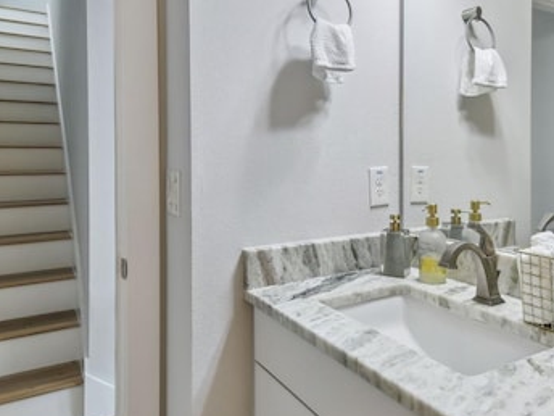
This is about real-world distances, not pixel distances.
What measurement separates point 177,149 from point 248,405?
2.22 feet

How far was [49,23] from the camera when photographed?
478cm

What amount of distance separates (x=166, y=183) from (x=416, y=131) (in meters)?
0.74

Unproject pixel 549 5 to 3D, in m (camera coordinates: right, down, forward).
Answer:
(0.65, -0.48, 1.03)

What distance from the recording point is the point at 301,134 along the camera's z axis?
4.06ft

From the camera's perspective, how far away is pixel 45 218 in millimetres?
3111

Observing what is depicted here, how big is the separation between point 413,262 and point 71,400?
1844mm

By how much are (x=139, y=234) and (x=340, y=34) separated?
0.75 m

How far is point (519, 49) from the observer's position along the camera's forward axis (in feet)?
3.72

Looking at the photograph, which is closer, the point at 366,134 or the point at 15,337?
the point at 366,134

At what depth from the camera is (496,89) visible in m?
1.21

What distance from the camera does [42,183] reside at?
3.35 m

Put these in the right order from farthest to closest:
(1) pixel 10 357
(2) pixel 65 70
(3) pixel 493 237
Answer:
(2) pixel 65 70 → (1) pixel 10 357 → (3) pixel 493 237

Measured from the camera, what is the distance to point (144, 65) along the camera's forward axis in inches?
49.5

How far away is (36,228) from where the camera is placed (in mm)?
3094

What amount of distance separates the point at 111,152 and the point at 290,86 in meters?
1.44

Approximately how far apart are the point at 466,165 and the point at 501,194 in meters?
0.15

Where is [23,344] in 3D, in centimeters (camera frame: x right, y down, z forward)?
(-125, 66, 251)

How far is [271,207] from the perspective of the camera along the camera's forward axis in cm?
122

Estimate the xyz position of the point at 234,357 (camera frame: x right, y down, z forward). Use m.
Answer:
(-0.10, 0.37, 1.23)

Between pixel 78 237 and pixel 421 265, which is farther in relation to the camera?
pixel 78 237

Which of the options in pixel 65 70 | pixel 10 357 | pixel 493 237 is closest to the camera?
pixel 493 237

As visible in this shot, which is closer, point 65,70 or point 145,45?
point 145,45
